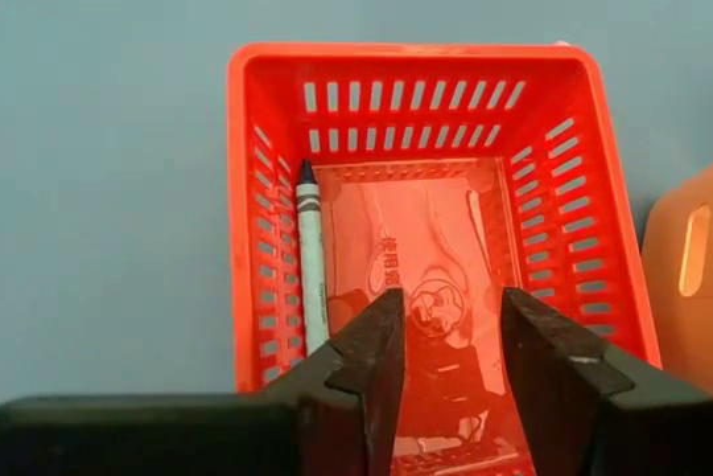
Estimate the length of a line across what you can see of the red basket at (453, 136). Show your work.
Physical span ≈ 11.4 cm
Edge pixels: (231, 257), (638, 257)
Span in pixels = 638 − 231 = 407 px
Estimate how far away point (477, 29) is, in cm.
20.0
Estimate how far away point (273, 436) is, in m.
0.036
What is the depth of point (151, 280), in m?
0.156
